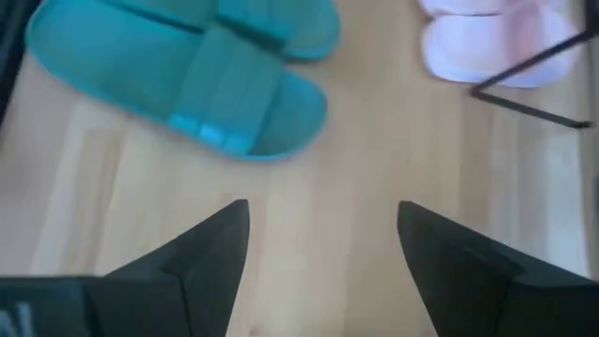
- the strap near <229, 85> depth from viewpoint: 25 cm.
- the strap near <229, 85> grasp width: 7 cm.
